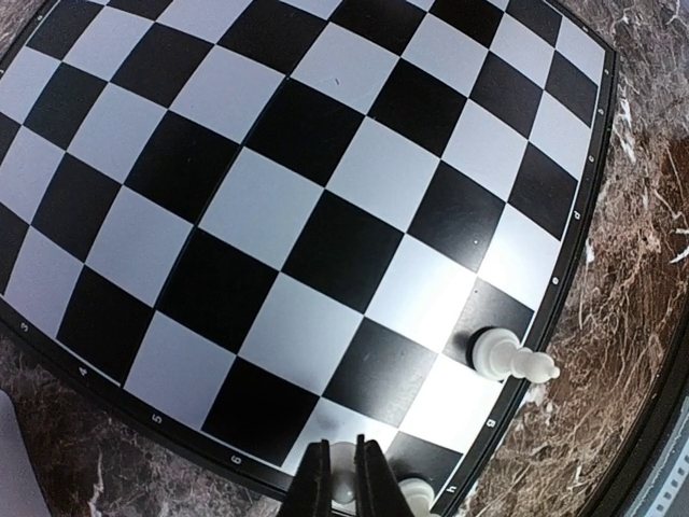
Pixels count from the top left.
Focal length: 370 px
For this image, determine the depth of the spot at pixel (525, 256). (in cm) approximately 13 centimetres
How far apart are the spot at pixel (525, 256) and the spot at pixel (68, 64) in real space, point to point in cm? approximately 20 centimetres
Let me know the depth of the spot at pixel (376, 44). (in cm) approximately 13 centimetres
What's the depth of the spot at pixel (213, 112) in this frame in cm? approximately 12 centimetres
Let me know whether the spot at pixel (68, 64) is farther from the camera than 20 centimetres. no
